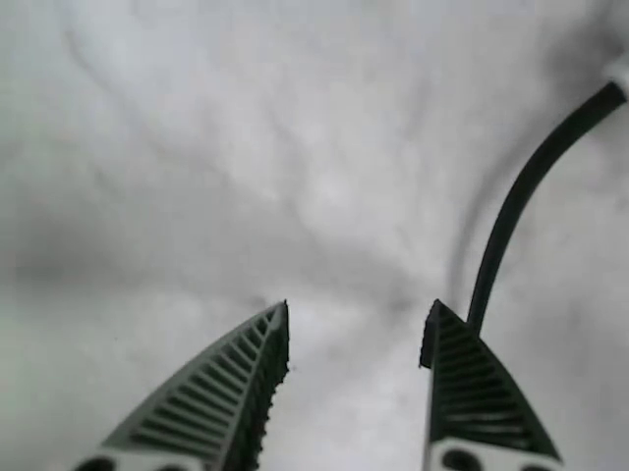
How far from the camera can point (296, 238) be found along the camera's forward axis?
0.115 m

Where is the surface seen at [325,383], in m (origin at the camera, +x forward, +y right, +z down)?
(0.142, 0.006, 0.049)

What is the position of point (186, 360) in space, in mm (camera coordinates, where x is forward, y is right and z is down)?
(135, -36, 39)

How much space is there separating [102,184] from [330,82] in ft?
0.192

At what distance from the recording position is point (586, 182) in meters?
0.110

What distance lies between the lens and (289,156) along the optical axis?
4.11 inches

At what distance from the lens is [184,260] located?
0.118 meters

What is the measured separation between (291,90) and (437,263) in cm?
6.0

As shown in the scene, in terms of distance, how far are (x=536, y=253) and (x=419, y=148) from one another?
0.151 ft

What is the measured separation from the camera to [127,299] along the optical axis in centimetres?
12.4

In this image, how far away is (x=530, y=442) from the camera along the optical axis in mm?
75

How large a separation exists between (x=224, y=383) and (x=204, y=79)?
6.5 cm

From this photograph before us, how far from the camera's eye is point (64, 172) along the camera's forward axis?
105 mm

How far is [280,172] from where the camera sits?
106 millimetres

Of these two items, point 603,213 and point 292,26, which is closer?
point 292,26

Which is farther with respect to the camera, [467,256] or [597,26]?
[467,256]
